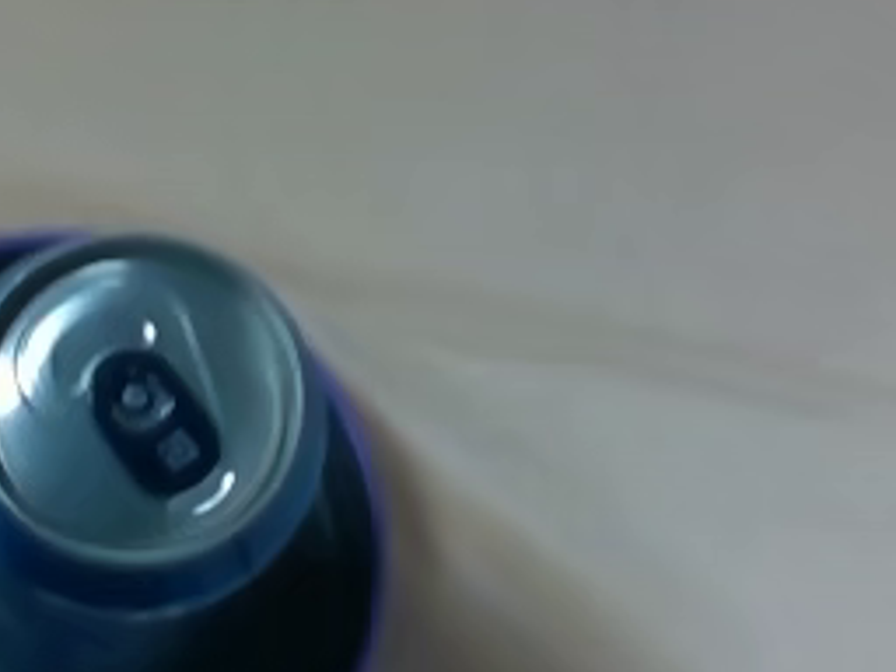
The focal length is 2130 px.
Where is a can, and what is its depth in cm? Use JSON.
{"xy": [127, 421], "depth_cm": 33.9}
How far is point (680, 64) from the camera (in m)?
0.554
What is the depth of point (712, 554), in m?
0.518
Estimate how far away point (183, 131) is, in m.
0.539
